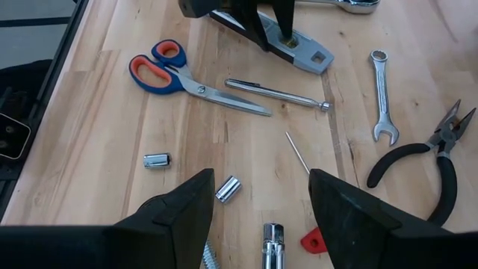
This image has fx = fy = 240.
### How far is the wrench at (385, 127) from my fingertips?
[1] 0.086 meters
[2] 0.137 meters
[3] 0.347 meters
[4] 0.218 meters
4

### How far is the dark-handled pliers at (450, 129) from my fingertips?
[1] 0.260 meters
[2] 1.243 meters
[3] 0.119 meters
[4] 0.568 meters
1

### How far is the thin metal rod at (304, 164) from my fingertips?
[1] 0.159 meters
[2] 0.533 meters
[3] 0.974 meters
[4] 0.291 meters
1

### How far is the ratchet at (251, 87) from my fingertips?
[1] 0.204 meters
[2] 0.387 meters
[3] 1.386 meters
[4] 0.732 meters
1

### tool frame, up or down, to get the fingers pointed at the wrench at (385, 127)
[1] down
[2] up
1

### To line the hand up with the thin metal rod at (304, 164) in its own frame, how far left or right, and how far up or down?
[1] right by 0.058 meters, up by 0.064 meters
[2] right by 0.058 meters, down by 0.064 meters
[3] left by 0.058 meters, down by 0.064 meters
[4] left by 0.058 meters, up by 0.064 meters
2

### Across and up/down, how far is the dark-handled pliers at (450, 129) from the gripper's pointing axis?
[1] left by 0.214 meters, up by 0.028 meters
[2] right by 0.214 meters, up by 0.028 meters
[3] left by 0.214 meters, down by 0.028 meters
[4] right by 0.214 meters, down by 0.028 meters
4

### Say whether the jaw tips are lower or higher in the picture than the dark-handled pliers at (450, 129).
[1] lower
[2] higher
1

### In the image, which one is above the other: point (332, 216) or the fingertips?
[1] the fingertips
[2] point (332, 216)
1

